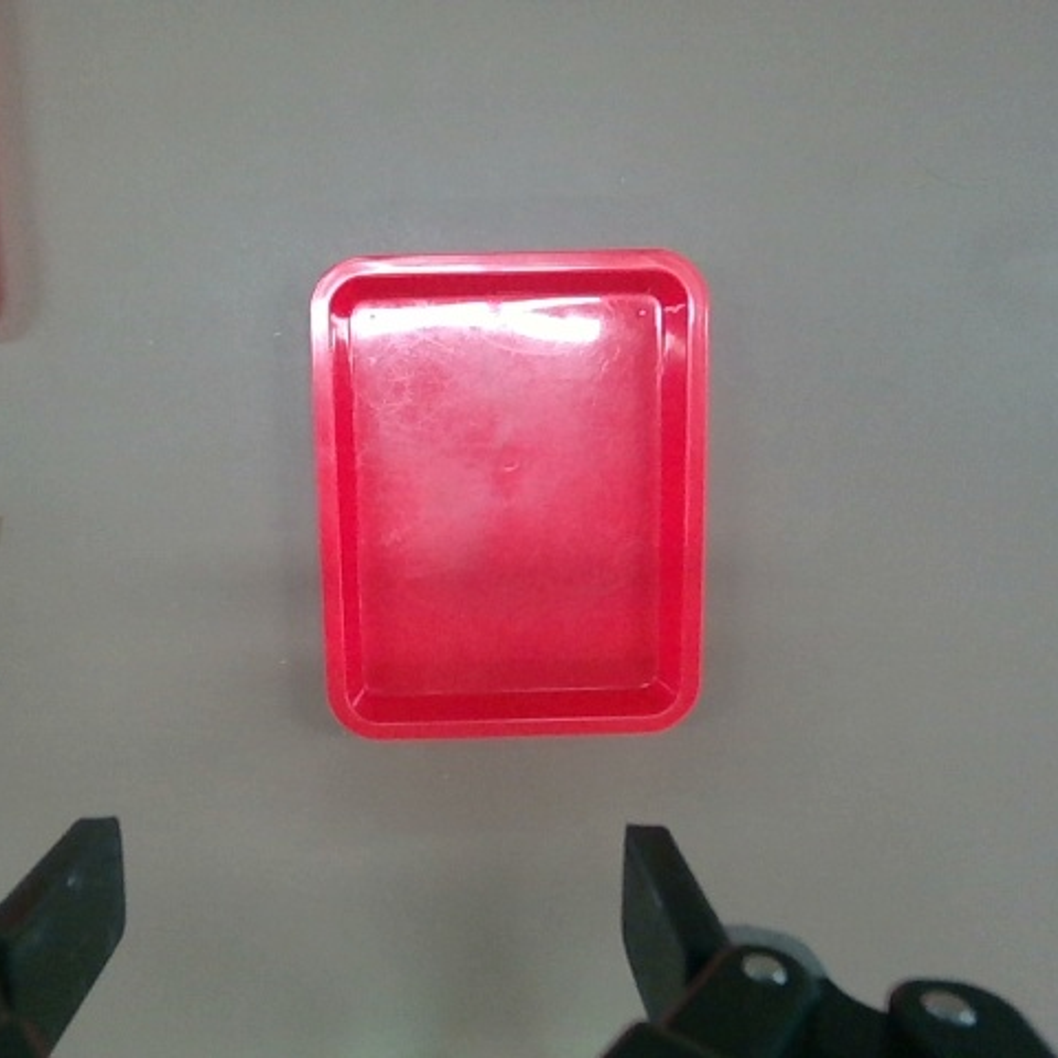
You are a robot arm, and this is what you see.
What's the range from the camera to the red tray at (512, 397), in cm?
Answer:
59.7
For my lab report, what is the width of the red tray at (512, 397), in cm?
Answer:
26.1
